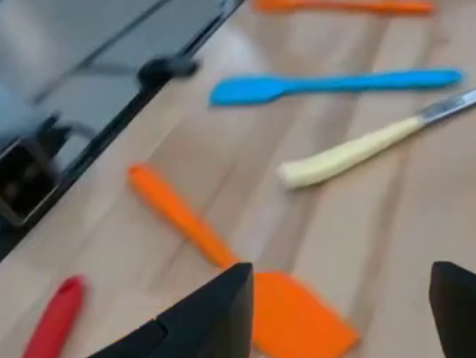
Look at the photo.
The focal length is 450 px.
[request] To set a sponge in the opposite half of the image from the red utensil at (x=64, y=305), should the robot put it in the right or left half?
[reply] Right
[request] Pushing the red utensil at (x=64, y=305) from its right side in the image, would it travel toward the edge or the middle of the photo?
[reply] The edge
